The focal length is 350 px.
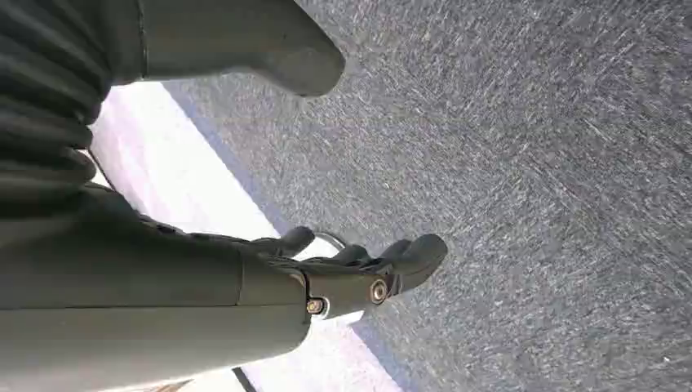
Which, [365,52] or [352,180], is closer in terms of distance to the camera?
[365,52]

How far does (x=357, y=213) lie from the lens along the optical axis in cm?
98.3

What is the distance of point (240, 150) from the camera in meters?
1.363

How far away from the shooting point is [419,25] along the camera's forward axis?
655 millimetres

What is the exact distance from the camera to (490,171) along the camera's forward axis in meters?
0.665

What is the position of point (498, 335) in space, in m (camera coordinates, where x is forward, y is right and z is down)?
(0.794, 0.344, 0.310)

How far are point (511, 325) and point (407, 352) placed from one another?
381 millimetres

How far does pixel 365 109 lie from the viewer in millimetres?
824

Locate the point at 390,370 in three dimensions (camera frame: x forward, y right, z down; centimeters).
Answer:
(113.9, 14.3, 55.7)

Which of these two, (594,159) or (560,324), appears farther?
(560,324)

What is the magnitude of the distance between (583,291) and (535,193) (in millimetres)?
196

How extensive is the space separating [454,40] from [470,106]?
0.120m

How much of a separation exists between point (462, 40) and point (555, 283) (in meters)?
0.477

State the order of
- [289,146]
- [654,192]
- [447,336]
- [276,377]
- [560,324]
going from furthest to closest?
[276,377], [289,146], [447,336], [560,324], [654,192]

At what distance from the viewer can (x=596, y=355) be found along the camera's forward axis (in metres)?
0.654

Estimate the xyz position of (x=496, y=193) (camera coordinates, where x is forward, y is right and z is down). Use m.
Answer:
(0.672, 0.287, -0.010)

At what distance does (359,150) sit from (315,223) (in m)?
0.358

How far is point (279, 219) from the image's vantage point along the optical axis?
52.20 inches

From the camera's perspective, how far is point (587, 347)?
659mm

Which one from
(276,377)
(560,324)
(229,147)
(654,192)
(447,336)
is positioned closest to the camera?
(654,192)

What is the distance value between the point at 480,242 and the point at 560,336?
0.235m

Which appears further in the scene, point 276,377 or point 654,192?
point 276,377

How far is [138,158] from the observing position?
7.841 feet
